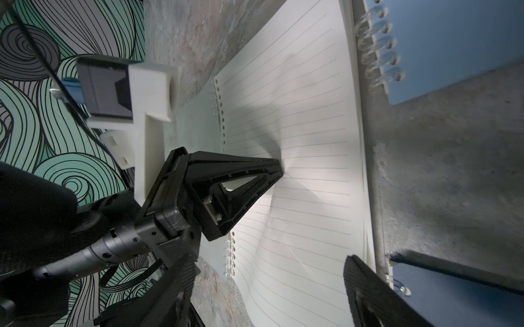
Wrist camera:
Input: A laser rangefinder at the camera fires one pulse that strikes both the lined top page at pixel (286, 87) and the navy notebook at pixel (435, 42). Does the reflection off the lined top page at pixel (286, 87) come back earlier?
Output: no
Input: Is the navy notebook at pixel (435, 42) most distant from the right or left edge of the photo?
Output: left
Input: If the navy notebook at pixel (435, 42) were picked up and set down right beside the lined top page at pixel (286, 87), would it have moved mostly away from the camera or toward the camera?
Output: away from the camera
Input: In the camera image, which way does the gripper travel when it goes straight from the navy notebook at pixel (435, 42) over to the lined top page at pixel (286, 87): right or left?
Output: left
